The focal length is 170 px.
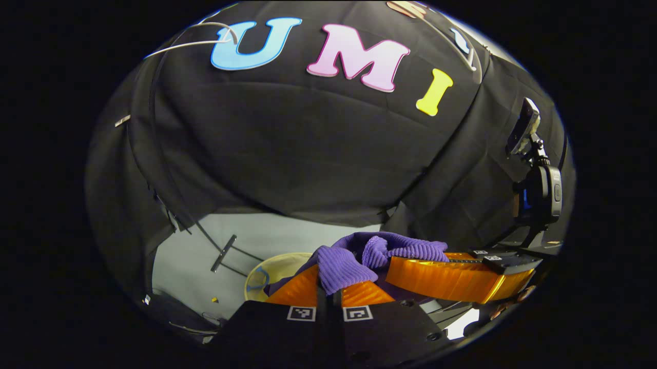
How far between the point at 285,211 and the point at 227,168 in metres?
0.470

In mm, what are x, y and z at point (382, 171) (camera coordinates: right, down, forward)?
(293, -94, 851)

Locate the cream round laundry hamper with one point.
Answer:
(267, 271)

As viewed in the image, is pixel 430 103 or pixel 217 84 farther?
pixel 430 103

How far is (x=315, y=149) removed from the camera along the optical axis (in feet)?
2.277

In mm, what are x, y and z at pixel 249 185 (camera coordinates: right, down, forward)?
(-411, -12, 786)

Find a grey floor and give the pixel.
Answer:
[287,236]

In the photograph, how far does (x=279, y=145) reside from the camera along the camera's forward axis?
2.116 ft

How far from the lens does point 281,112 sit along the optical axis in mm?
539

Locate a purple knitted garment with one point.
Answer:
(354, 259)

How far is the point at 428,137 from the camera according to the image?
2.339ft

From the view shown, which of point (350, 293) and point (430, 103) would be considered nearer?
point (350, 293)

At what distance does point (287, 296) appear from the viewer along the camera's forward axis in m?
0.077

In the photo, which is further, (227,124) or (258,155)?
(258,155)

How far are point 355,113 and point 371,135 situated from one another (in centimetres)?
14.1

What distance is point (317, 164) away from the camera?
0.755m

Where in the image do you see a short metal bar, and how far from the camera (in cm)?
(224, 252), 74.3 cm

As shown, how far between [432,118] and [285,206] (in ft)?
3.248

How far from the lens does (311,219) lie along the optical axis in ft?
3.341

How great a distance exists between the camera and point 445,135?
710 millimetres

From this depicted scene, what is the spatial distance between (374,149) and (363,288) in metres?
0.732
